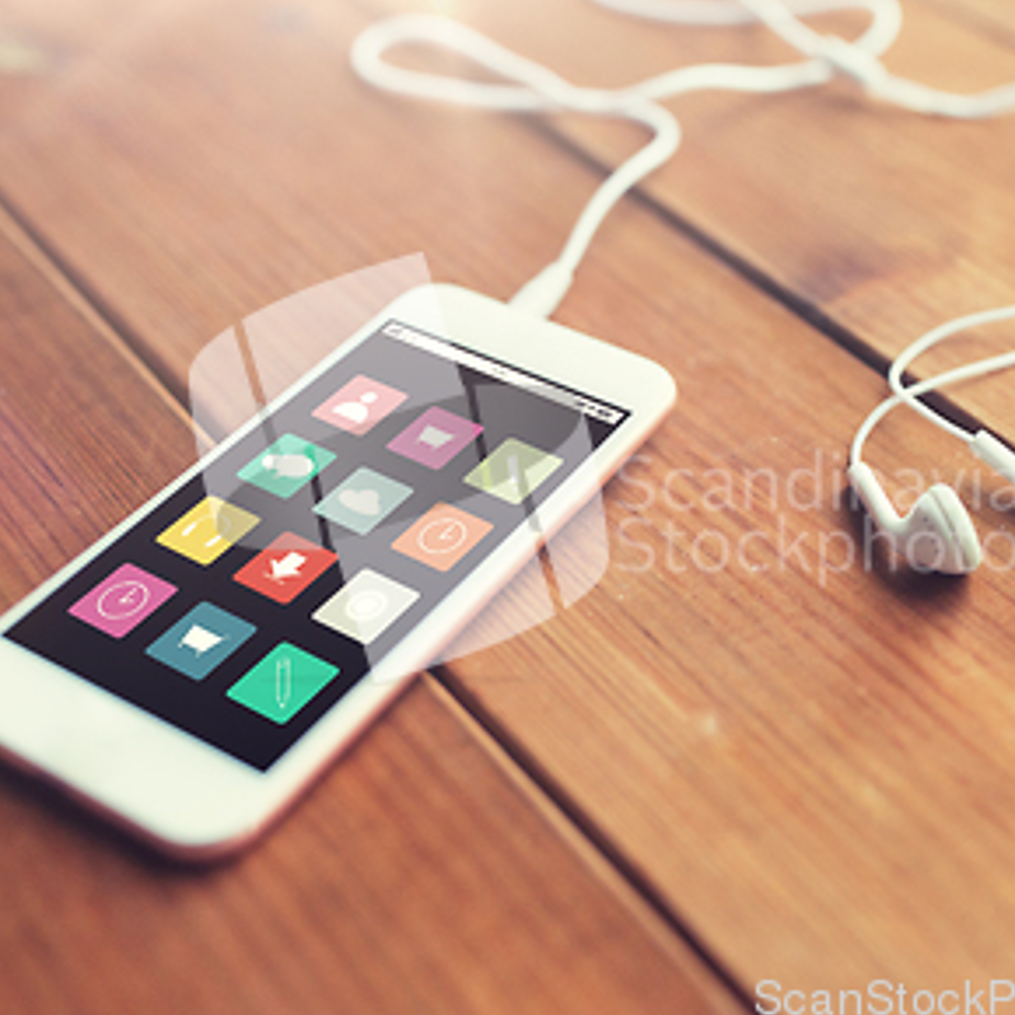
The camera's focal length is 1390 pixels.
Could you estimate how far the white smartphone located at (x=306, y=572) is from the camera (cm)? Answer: Its depth is about 23.4 cm.
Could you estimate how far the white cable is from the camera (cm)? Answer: Its depth is about 36.0 cm.
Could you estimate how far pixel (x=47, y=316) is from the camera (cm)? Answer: Its depth is about 29.1 cm.
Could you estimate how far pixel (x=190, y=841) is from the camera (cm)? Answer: Its depth is about 20.0 cm.
